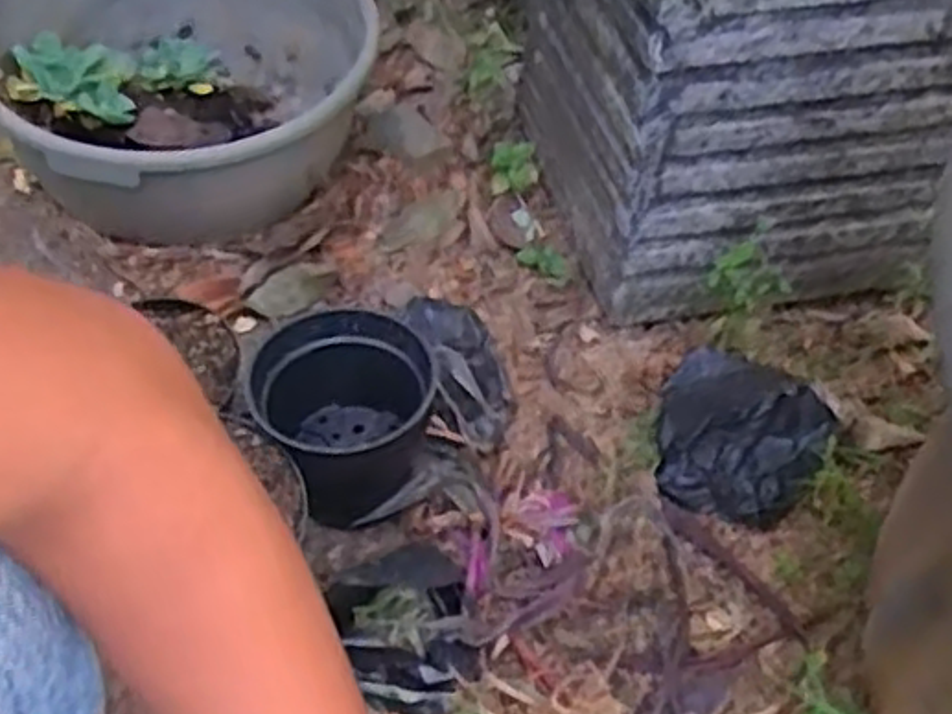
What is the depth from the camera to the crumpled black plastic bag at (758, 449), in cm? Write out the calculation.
Edge pixels: (658, 404), (822, 465)
True span across the line of sight: about 14.0 cm
Span in the image = sqrt((822 - 658)^2 + (465 - 404)^2) = 175 px
Focal length: about 1110 px
Depth = focal length * true span / span in the image = 1110 * 14.0 / 175 = 88.8 cm
